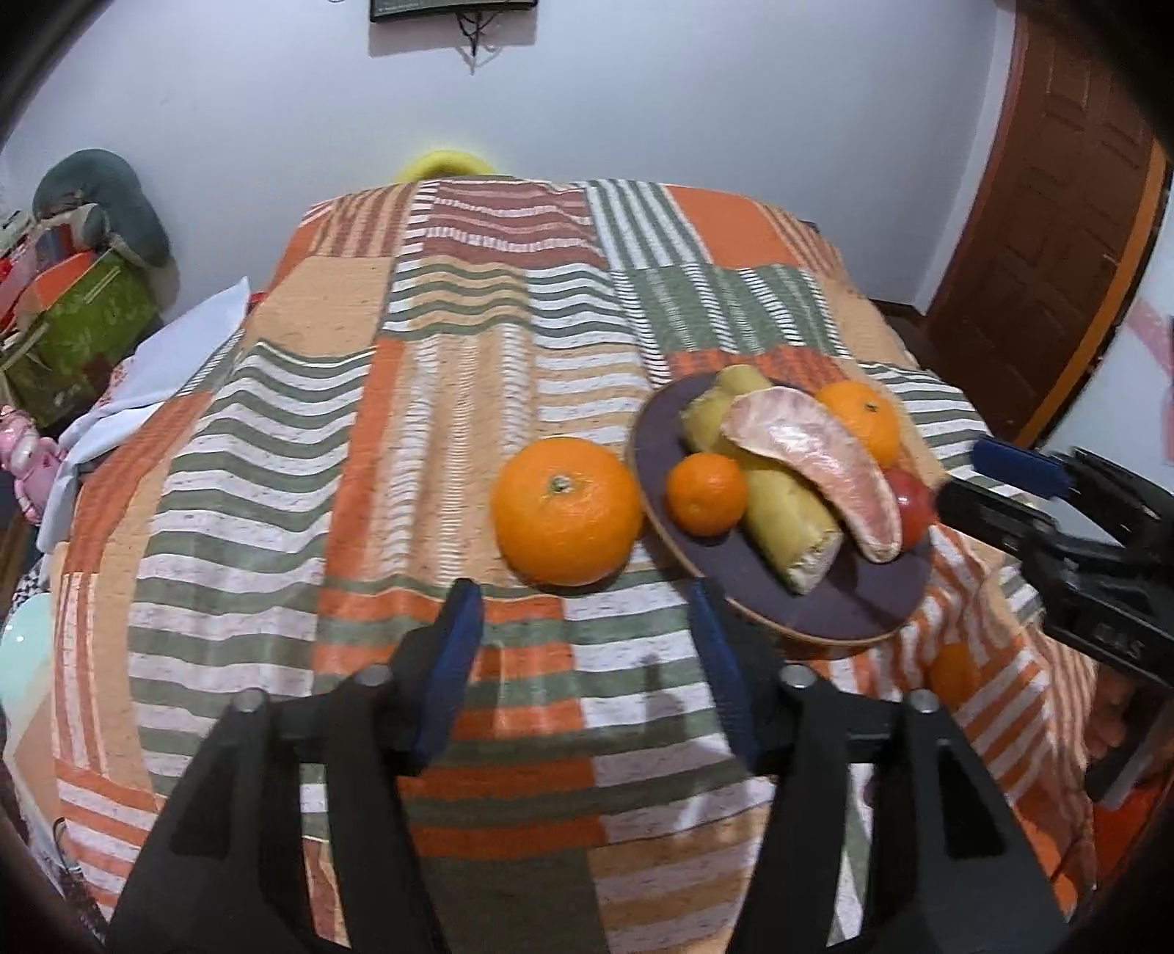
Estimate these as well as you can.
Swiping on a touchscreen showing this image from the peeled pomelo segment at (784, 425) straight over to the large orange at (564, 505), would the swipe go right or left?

Left

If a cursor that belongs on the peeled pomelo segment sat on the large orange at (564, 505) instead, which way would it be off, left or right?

Left

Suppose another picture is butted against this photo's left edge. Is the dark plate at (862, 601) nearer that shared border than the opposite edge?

No

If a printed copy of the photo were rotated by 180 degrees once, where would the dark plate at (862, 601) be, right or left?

Left

